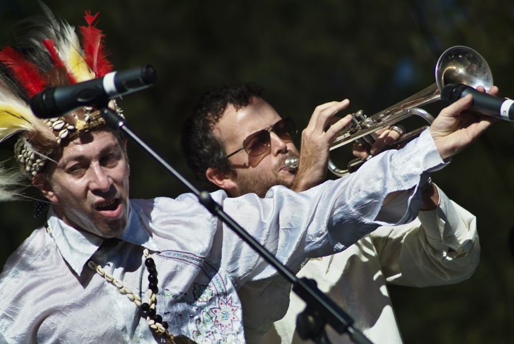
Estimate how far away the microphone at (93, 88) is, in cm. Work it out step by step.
Edges: (31, 109), (156, 77)
Real size across the view ≈ 23.3 cm
Size in the image = sqrt((156 - 31)^2 + (109 - 77)^2) = 129 px
Focal length ≈ 3660 px
Distance from the camera = focal length * real size / size in the image = 3660 * 23.3 / 129 = 661.1 cm
